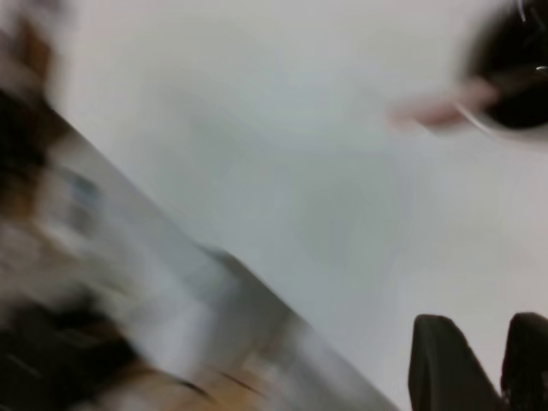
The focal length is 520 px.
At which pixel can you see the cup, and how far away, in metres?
(514, 77), 0.297 metres

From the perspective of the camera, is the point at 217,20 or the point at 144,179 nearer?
the point at 217,20

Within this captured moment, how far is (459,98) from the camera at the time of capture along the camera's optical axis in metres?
0.294

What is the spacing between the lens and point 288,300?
51.6 cm

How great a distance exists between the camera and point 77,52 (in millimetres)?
711

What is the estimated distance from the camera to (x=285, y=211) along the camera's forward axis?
503 millimetres

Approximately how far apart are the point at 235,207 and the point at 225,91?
12.1 cm

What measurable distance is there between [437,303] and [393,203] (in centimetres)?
8.6

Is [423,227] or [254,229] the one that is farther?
[254,229]

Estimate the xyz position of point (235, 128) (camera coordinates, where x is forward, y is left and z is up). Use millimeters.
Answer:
(531, 34, 84)

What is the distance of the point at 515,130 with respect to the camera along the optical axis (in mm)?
292

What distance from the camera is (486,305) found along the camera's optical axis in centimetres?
38.5

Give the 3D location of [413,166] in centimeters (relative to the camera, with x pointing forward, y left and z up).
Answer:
(40.8, -11.3, 3.4)

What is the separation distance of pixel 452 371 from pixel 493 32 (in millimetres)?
258

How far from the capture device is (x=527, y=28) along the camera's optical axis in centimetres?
29.4

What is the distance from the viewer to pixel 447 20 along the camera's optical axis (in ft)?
1.230

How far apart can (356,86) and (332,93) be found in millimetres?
24

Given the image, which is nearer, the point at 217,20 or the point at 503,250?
the point at 503,250
